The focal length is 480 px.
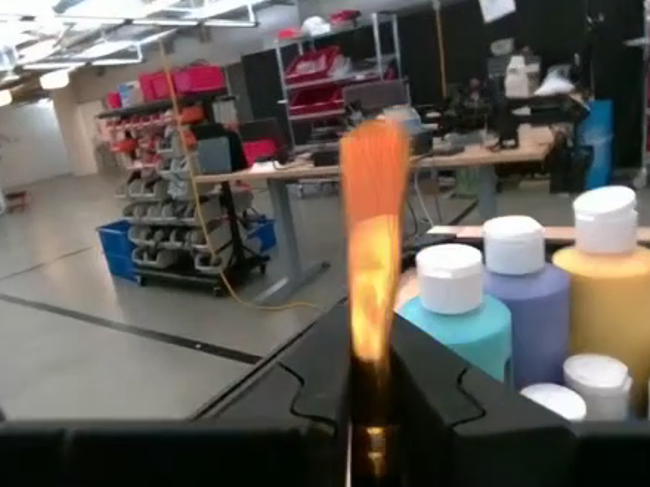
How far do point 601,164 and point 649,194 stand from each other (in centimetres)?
40.0

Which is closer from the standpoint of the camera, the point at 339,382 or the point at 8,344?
the point at 339,382

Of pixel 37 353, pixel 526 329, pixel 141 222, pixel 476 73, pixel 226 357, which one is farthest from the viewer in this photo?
pixel 476 73

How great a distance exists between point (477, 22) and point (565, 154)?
104.71 inches

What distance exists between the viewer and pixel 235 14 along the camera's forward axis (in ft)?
16.994

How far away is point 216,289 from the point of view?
3002 mm

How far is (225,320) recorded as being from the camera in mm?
2661

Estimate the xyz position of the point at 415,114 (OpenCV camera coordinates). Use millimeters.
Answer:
(443, -631, 2348)

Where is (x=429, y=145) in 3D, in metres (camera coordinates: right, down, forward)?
(0.454, -0.428, 2.097)

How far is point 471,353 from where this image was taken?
7.69 inches

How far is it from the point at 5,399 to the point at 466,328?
8.577ft

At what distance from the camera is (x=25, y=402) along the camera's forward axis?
84.51 inches

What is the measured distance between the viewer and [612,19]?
354.3cm

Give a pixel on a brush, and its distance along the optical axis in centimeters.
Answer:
(370, 258), 8.3 centimeters

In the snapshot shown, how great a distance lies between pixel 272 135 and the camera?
2.764 metres

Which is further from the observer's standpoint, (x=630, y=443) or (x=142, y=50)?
(x=142, y=50)

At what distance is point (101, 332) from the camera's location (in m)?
2.755

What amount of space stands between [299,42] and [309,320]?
346.9cm
